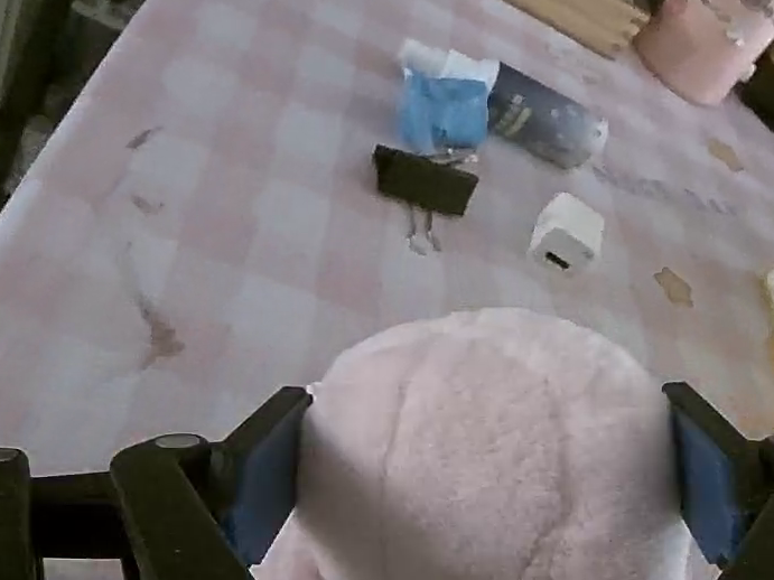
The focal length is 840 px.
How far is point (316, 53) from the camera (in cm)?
39.4
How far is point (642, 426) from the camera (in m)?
0.12
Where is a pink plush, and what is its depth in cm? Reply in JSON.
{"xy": [487, 435], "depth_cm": 11.7}
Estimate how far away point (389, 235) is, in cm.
33.5
